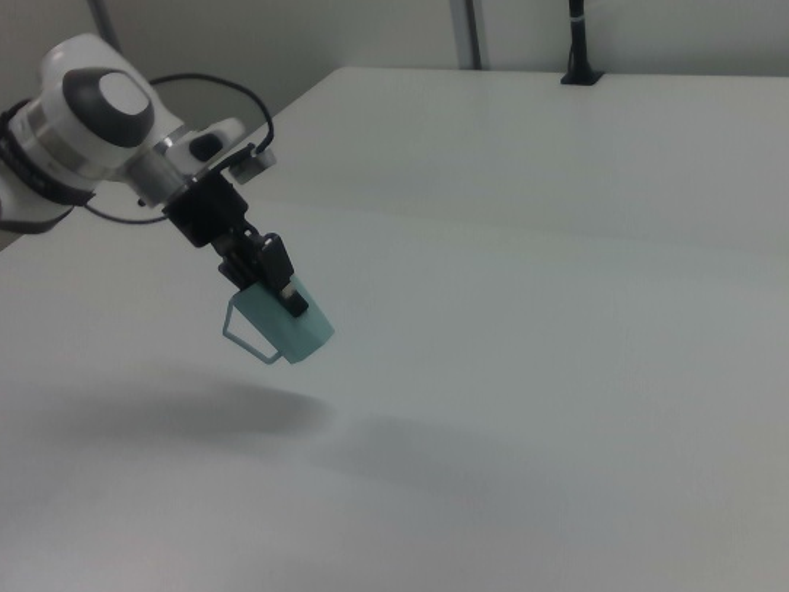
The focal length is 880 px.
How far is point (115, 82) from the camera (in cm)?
83.4
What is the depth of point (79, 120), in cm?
79.2
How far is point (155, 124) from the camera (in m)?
0.897
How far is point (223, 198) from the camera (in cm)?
93.6
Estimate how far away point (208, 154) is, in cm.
90.9
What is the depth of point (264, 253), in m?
0.929
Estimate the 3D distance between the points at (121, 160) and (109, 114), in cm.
4.8
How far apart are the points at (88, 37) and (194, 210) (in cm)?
19.9
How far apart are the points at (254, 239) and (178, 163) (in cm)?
10.9
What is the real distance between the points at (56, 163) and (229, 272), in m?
0.254
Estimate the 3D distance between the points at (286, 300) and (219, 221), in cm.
11.7
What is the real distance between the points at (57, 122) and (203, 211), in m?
0.176
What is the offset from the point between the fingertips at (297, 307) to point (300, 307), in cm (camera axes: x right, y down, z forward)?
0.5, 0.0, -1.0
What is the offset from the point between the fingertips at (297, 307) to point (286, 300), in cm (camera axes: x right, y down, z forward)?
-1.0, -0.9, -1.8
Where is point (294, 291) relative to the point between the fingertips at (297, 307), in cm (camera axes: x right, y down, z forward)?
0.0, -1.9, -1.8
